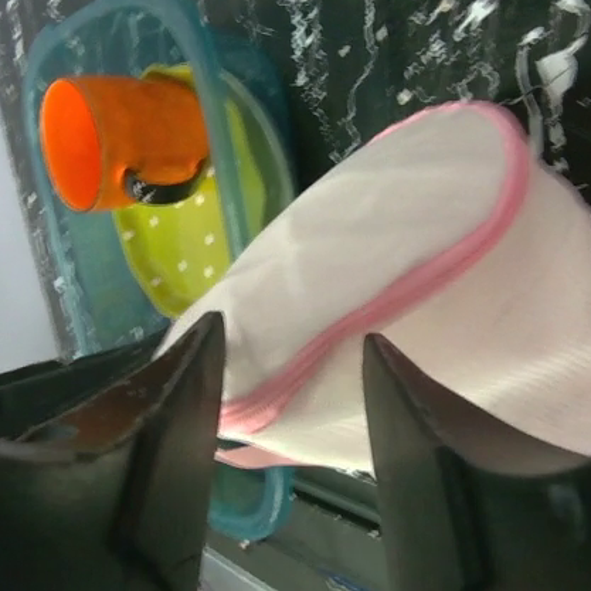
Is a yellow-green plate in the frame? Yes.
